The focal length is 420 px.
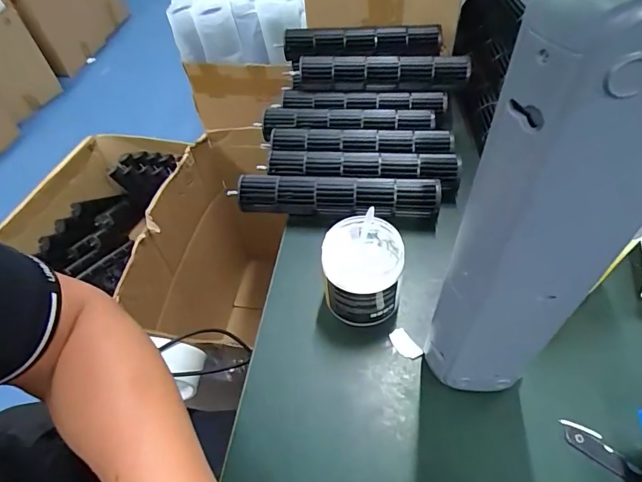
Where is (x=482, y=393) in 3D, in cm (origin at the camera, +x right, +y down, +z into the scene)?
(13.9, 13.2, 36.0)

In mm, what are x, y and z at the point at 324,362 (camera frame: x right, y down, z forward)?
(3, 114, 392)

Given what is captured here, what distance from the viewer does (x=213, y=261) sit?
127.3 cm

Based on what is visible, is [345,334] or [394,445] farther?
[345,334]

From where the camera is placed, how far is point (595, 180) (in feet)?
0.565

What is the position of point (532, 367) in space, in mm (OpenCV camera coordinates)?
(181, 108, 358)

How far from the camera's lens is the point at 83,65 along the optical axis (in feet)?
7.991

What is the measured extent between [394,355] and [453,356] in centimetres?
7.7

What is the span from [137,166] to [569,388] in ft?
4.648

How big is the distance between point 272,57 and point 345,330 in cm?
100.5

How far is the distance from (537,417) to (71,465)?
0.438 meters

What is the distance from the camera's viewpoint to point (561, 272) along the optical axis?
21.8 cm

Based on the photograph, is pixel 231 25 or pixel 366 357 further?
pixel 231 25

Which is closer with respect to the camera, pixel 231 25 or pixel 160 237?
pixel 160 237

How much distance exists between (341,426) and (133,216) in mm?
1303

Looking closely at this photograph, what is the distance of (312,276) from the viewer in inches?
17.56

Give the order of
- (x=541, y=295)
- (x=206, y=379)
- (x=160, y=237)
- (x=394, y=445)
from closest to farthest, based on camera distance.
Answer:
(x=541, y=295) → (x=394, y=445) → (x=206, y=379) → (x=160, y=237)

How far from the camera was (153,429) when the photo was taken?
0.298 metres

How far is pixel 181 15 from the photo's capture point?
1.069m

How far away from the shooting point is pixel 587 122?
0.502ft

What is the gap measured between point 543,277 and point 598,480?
199 millimetres

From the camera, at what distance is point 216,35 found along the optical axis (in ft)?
3.754

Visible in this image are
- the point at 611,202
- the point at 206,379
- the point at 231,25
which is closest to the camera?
the point at 611,202
